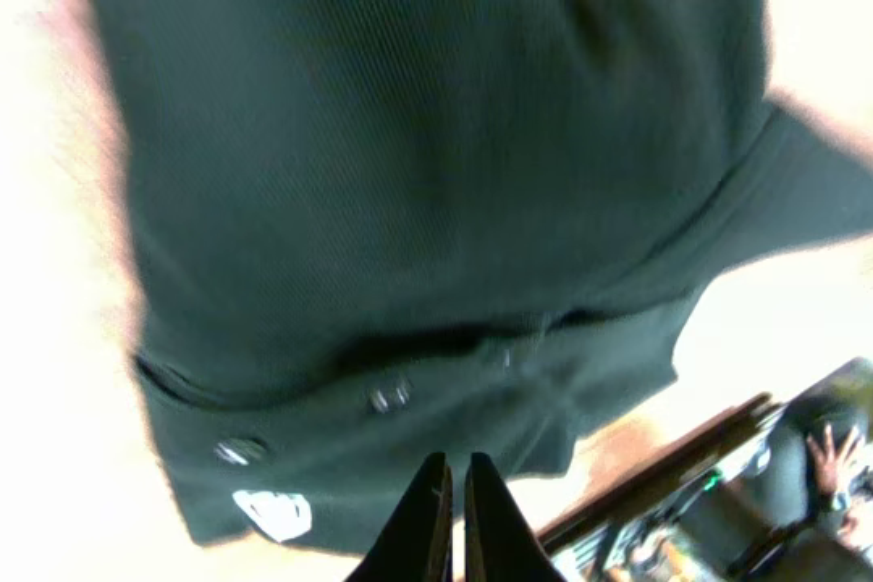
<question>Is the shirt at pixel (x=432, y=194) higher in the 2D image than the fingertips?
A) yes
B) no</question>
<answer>A)</answer>
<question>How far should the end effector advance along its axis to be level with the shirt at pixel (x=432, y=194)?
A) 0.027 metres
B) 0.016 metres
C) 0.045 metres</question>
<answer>C)</answer>
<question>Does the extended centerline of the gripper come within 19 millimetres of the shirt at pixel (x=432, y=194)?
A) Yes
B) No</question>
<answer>B)</answer>
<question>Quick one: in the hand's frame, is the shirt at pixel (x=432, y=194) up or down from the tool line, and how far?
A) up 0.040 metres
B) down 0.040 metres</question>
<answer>A)</answer>
